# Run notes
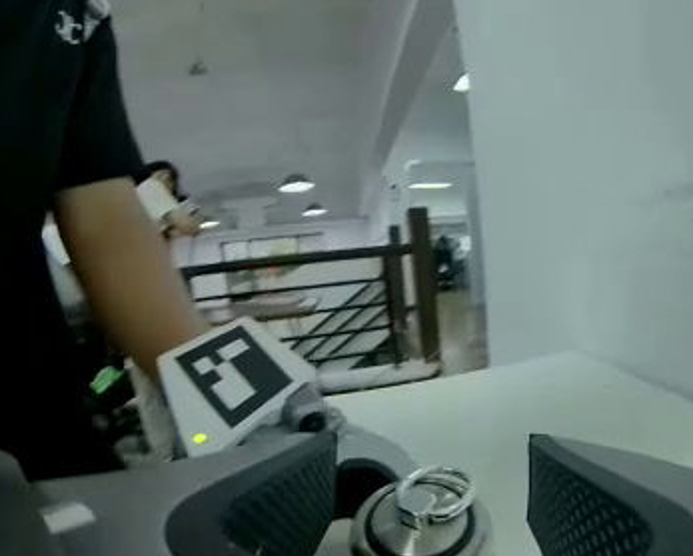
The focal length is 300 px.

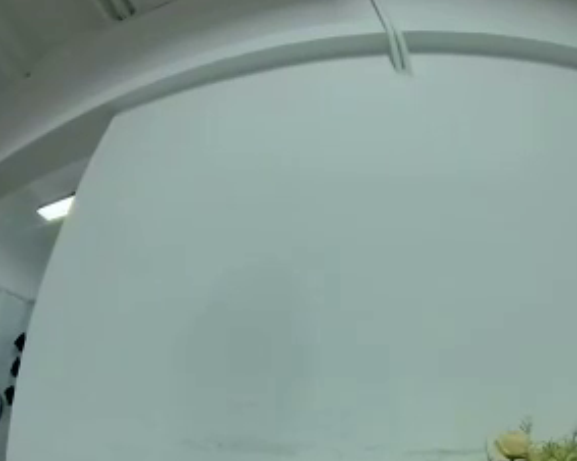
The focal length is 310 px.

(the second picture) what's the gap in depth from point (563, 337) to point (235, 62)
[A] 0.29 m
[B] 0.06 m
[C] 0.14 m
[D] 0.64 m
D
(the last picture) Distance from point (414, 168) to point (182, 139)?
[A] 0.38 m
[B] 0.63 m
B
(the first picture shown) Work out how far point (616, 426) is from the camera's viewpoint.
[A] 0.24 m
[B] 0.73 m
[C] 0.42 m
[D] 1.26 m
A
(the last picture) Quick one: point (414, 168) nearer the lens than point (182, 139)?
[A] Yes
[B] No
A
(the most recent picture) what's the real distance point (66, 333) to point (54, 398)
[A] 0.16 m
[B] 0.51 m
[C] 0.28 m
A
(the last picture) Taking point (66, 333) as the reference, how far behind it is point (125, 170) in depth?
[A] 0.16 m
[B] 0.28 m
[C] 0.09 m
B
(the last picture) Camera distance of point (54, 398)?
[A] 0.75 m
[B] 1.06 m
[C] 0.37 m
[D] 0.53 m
D
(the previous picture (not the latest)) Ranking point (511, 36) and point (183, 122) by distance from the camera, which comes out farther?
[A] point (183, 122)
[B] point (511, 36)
A
